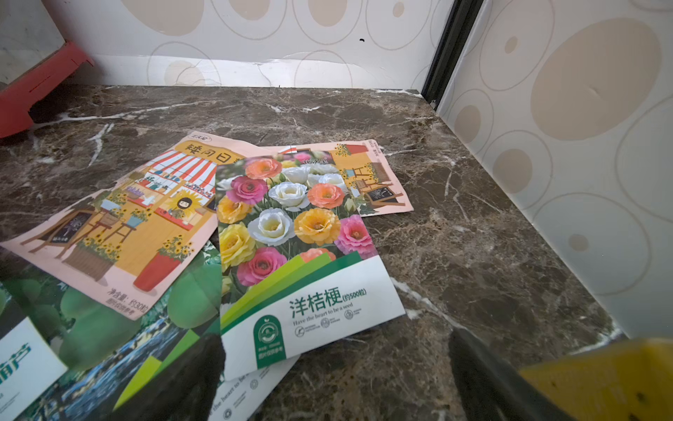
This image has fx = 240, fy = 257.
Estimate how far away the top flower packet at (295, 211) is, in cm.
20.7
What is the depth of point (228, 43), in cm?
36.2
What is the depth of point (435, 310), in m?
0.174
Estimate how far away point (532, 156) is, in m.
0.301
